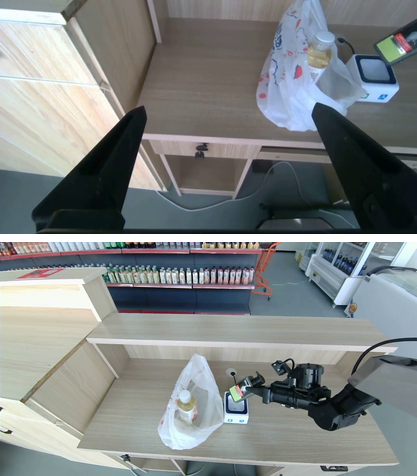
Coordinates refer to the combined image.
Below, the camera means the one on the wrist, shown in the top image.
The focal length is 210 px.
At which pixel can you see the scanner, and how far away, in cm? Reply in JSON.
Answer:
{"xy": [376, 80], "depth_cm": 49.6}

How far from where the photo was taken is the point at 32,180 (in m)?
1.154

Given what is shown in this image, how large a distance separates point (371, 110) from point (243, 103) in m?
0.309

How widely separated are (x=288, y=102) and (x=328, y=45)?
4.98 inches

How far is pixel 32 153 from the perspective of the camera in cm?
78.1

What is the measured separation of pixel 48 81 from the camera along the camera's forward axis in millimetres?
419

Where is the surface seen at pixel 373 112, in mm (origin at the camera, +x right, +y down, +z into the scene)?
(403, -22, 511)

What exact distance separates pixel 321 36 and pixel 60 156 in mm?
860

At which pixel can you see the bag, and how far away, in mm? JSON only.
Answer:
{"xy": [286, 84], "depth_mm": 449}

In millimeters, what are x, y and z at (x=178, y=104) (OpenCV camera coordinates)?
(-63, -40, 520)

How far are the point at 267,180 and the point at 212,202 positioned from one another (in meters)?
0.307

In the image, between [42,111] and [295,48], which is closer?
[295,48]

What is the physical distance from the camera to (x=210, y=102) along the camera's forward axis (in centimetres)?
52.4

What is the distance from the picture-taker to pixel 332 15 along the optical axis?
0.681 meters

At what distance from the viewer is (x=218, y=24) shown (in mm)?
708

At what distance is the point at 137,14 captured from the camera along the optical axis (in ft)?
1.701

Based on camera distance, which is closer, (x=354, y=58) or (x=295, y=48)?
(x=295, y=48)

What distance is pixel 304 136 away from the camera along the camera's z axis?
18.51 inches

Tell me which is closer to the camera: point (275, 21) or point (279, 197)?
point (275, 21)
